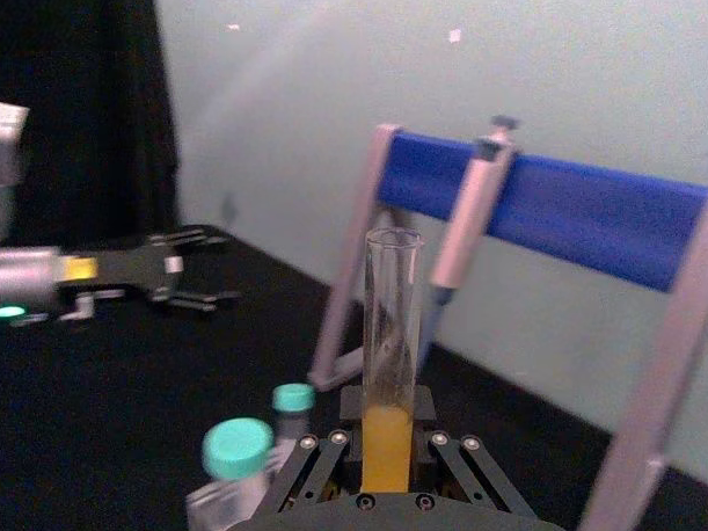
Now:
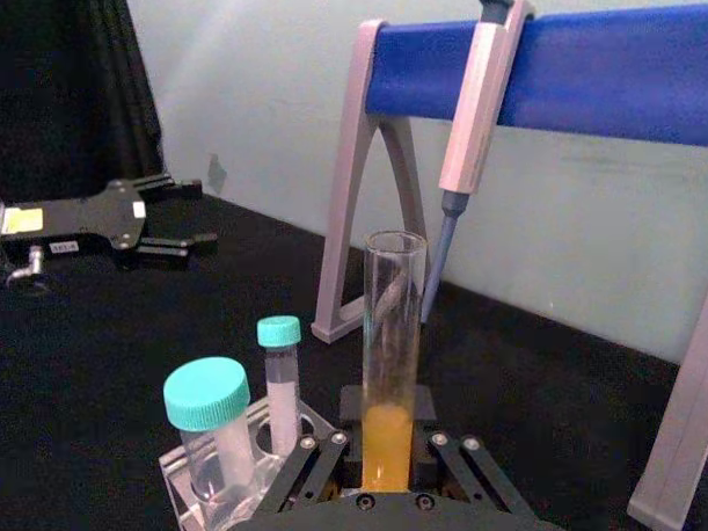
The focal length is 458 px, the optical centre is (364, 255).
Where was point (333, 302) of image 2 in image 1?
[333, 351]
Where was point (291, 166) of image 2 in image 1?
[301, 217]
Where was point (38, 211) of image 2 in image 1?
[87, 261]
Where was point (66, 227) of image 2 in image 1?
[111, 278]
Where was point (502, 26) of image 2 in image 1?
[494, 163]
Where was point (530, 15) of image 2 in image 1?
[516, 154]
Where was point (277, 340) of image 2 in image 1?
[294, 405]
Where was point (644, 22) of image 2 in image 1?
[601, 179]
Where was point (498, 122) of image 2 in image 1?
[485, 234]
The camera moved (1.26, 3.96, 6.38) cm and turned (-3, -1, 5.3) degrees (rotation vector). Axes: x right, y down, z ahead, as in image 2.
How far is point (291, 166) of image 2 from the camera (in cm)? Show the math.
Match in image 1: (301, 217)
Lens distortion: small
With the camera's turn undone = (301, 217) rotated by (3, 1, -5.3) degrees = (304, 199)
Shift in y = 199 − 166 = 33 px
Pixels from centre = 199 − 255 = -56 px
Depth = (focal length × move down − pixels from centre × move ahead) ÷ shift = (458 × 3.96 − (-56) × 6.38) ÷ 33 = (1813.68 − (-357.28)) ÷ 33 = 2170.96 ÷ 33 = 65.8 cm
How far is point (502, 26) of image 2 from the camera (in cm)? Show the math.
Match in image 1: (494, 163)
Lens distortion: small
With the camera's turn undone = (494, 163) rotated by (3, 1, -5.3) degrees = (494, 125)
Shift in y = 125 − 26 = 99 px
Pixels from centre = 125 − 255 = -130 px
Depth = (focal length × move down − pixels from centre × move ahead) ÷ shift = (458 × 3.96 − (-130) × 6.38) ÷ 99 = (1813.68 − (-829.4)) ÷ 99 = 2643.08 ÷ 99 = 26.7 cm
